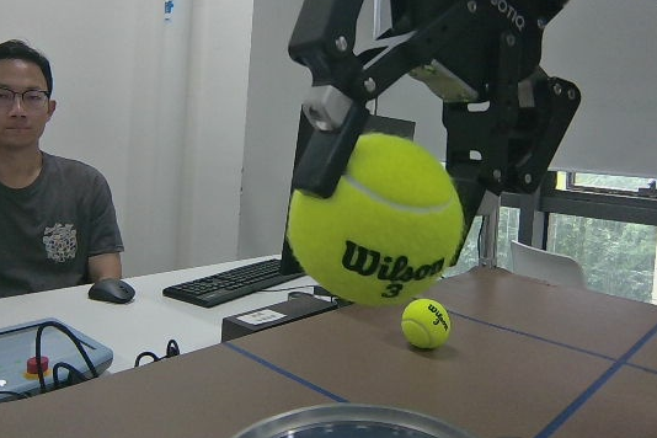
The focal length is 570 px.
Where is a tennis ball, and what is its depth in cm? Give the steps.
Location: (375, 241)
Edge pixels: (315, 277), (445, 169)
Span in pixels = √((445 - 315)² + (277 - 169)²) = 169 px
Physical span ≈ 6.3 cm
Distance = focal length · physical span / span in pixels = 570 · 6.3 / 169 = 21.2 cm
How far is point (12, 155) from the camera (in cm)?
138.3
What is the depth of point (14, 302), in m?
1.197
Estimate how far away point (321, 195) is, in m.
0.202
